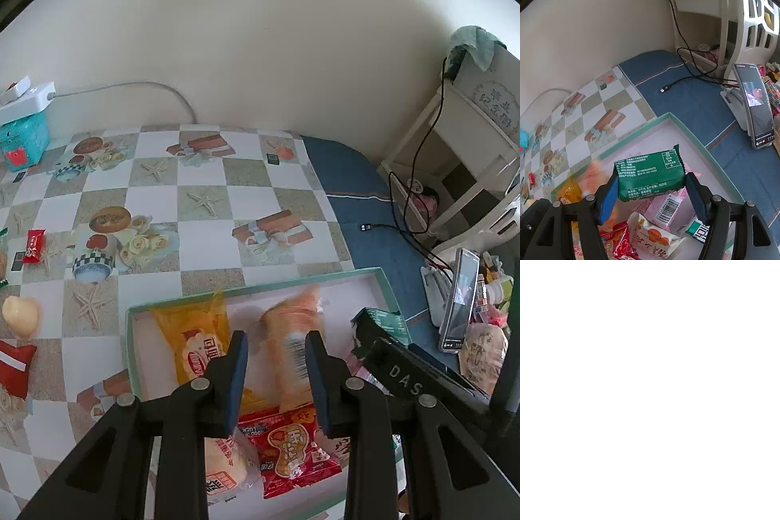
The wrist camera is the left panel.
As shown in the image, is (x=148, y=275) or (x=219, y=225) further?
(x=219, y=225)

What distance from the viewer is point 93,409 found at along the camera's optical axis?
151mm

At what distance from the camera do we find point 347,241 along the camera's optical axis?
33.4 cm

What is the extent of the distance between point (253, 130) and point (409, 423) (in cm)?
44.3

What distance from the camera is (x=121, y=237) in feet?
0.792

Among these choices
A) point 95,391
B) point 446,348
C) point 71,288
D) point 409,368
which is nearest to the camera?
point 409,368

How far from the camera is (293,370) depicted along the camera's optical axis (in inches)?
7.16

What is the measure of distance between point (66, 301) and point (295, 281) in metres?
0.239

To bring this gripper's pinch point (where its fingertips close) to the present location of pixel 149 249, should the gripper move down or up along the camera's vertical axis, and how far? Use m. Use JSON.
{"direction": "up", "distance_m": 0.055}

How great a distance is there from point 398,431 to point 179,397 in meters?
0.072

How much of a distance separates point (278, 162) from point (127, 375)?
35.8cm

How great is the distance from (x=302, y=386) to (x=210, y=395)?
0.427 feet

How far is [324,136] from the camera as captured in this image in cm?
46.7

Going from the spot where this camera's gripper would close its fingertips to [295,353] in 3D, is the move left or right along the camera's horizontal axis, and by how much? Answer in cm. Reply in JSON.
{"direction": "right", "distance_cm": 2.1}

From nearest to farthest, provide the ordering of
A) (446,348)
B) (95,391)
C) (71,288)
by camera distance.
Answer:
(95,391)
(71,288)
(446,348)

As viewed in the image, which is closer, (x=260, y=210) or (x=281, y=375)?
(x=281, y=375)

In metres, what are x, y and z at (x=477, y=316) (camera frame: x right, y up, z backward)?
(0.411, -0.099, -0.322)

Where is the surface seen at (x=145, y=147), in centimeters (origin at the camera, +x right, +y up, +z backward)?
(-17.5, 17.2, -31.6)

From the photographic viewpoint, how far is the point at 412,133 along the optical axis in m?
0.421

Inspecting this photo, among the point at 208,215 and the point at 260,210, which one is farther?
the point at 260,210

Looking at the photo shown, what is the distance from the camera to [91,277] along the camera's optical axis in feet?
0.690

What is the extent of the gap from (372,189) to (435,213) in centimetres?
27.8

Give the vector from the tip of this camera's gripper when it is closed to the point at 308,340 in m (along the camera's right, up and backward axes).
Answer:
(0.016, 0.005, 0.019)

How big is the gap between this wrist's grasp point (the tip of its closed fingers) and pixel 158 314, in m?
0.111

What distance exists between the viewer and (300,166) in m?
0.388

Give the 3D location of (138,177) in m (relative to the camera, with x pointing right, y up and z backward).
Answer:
(-0.163, 0.111, -0.287)

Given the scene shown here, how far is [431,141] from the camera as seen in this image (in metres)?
0.476
